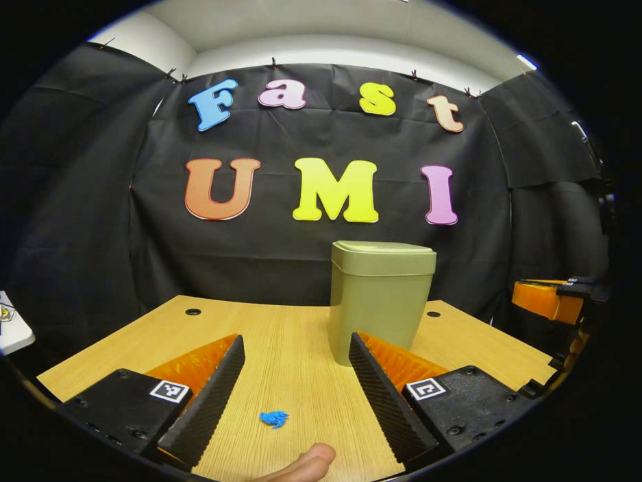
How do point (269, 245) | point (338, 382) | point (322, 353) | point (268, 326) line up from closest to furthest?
point (338, 382)
point (322, 353)
point (268, 326)
point (269, 245)

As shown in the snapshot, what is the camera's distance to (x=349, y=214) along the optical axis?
82.6cm

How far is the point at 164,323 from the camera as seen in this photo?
1.377ft

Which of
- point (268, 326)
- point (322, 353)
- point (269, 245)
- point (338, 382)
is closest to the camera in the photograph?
point (338, 382)

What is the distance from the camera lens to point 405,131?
85.5 cm

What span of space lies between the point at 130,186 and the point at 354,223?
3.000 feet

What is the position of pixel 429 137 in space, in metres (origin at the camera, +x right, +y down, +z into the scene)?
(0.526, -0.555, 0.842)

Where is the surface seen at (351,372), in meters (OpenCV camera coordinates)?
(0.064, 0.280, 0.343)

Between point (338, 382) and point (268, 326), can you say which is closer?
point (338, 382)

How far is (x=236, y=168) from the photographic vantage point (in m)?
0.756

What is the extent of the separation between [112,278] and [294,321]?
2.195 ft

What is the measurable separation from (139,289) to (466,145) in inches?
63.13

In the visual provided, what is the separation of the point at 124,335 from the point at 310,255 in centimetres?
66.1

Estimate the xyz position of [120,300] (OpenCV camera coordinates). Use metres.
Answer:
(-0.727, 0.244, 0.521)

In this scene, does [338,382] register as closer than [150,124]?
Yes

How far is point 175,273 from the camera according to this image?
69.6 cm

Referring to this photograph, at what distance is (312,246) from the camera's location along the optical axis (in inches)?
31.17

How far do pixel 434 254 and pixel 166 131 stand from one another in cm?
107.9

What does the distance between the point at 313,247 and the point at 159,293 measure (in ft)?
2.130

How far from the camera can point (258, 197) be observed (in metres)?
0.773

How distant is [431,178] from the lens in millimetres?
836

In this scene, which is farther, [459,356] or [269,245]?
[269,245]

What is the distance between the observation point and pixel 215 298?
727mm
